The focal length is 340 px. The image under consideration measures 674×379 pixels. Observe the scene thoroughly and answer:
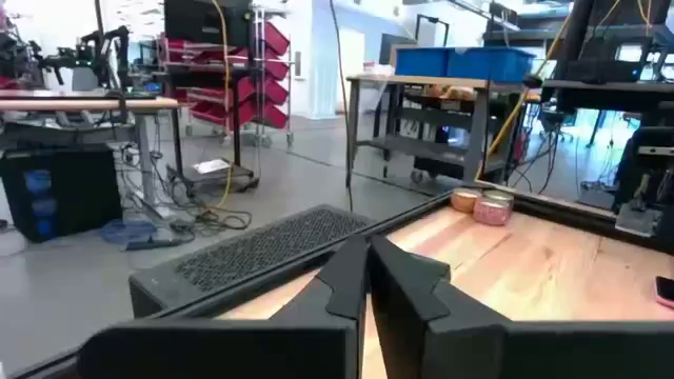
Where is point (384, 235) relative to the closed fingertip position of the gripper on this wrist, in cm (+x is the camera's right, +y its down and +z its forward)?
(6.7, 5.3, 47.3)

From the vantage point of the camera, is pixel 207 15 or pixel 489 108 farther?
pixel 207 15

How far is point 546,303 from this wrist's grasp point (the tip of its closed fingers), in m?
0.413

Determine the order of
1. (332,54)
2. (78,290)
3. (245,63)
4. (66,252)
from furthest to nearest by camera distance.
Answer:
(332,54), (245,63), (66,252), (78,290)

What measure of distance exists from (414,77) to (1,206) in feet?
9.539

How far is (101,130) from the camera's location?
2218 millimetres

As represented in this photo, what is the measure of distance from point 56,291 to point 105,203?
72.2 centimetres

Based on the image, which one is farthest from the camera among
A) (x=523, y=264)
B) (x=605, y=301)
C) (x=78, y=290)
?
(x=78, y=290)

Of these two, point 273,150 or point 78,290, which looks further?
point 273,150

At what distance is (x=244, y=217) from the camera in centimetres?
254.9

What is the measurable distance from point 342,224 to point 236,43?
7.811 feet

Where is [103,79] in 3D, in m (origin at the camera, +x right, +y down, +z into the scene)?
(-1.665, -0.801, 2.380)

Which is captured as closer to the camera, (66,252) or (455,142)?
(66,252)

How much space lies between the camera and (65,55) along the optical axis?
2.390m

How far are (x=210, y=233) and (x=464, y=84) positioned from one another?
190.5cm

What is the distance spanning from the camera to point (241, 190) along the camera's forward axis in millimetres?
3105

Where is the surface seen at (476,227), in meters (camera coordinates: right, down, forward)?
(0.255, 0.065, 0.634)

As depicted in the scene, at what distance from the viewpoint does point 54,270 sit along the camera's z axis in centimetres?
178.1

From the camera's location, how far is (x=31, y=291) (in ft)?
5.299

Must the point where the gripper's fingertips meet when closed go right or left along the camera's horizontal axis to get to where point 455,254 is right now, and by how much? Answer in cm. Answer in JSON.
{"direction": "right", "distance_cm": 17.0}

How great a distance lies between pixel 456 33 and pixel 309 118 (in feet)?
8.224

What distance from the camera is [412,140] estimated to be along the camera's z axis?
3503mm

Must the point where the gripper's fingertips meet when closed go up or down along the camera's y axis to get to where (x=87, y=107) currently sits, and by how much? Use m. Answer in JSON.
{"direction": "up", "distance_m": 0.510}

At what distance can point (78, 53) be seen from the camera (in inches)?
94.25

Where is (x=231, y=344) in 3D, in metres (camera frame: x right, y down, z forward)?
(-0.011, 0.016, 0.035)

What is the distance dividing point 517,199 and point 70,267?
2.159 meters

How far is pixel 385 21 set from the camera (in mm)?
4807
